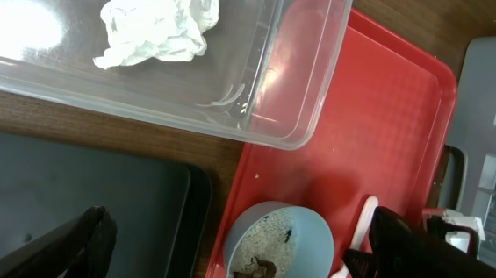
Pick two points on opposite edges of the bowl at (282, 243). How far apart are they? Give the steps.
Actual span: about 11.4 cm
Opposite edges: (227, 239), (333, 239)
Apparent span = 333 - 227 = 106 px
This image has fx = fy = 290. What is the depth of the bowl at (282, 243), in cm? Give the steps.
Depth = focal length * actual span / apparent span = 290 * 11.4 / 106 = 31.2 cm
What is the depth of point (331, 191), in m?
0.350
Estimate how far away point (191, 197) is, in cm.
27.7
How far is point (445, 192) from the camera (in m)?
0.428
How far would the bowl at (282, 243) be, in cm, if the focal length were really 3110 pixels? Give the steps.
Depth = focal length * actual span / apparent span = 3110 * 11.4 / 106 = 334.5 cm
